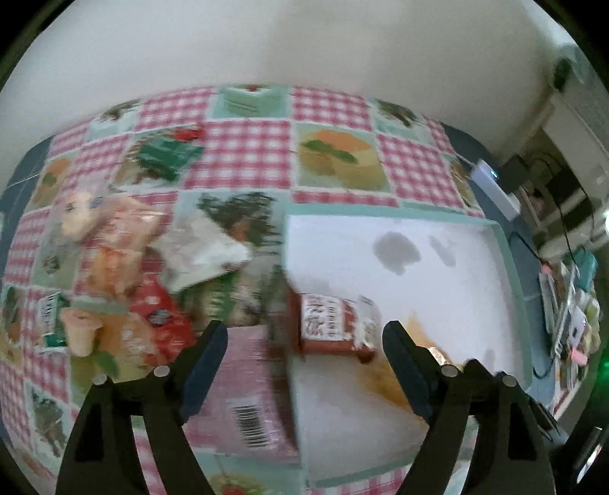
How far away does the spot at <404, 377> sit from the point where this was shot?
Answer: approx. 80 millimetres
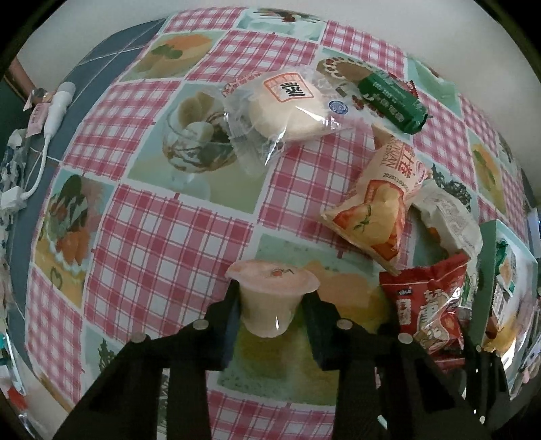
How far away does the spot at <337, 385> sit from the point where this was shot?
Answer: approx. 119 millimetres
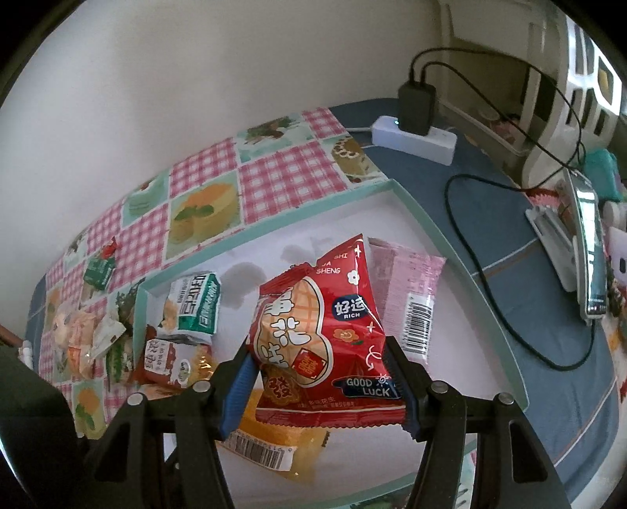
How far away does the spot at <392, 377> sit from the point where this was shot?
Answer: approx. 85 millimetres
